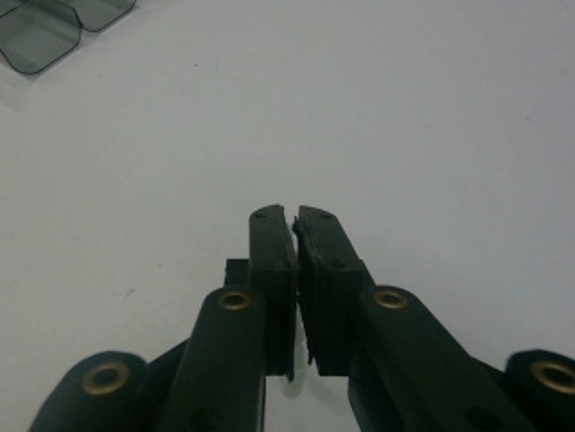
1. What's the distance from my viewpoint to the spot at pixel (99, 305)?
about 17.9 cm
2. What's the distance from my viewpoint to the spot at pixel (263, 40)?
about 28.6 cm
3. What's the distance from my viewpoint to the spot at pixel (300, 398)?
about 15.9 cm
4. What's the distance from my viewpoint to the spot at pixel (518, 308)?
about 18.0 cm
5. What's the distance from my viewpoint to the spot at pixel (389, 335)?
about 6.3 cm
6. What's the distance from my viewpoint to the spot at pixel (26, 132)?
about 24.0 cm
